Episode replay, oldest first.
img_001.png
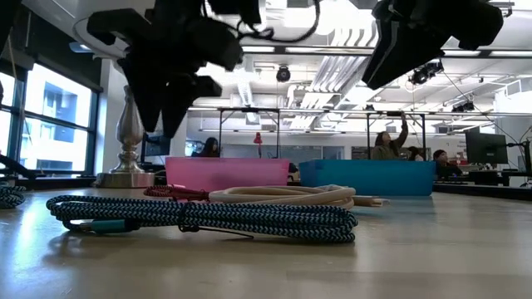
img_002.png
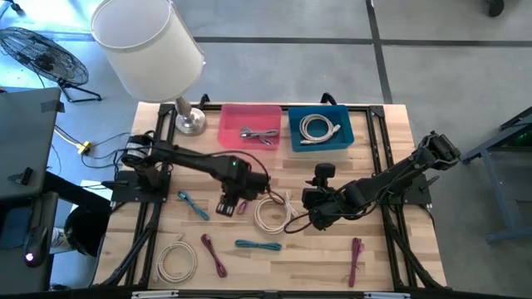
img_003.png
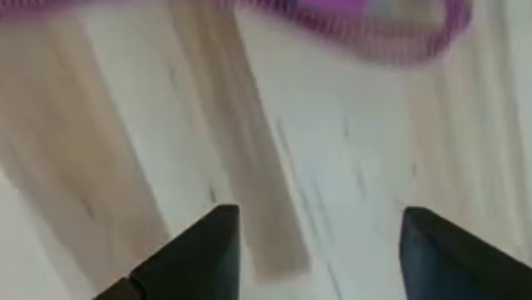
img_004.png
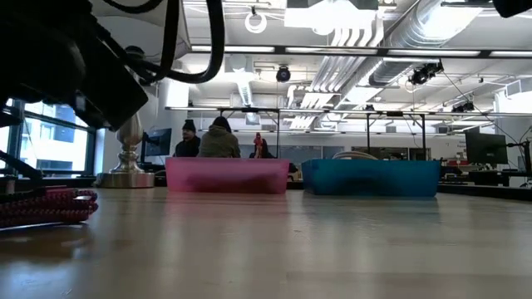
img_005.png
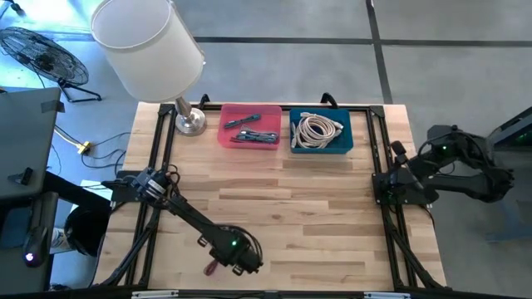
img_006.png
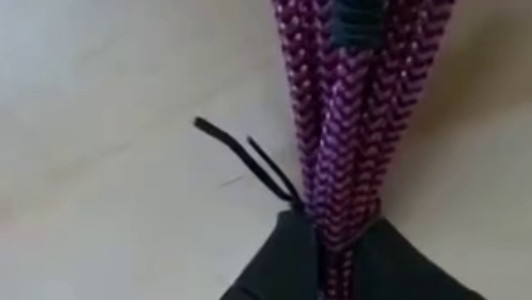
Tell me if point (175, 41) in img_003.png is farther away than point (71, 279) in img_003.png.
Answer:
no
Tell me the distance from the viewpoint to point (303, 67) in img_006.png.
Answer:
0.085 meters.
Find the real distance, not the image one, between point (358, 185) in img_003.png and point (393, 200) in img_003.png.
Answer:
I get 0.014 meters.
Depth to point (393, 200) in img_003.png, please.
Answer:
Estimated at 0.197 meters.
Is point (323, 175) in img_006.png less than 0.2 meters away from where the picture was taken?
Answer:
yes
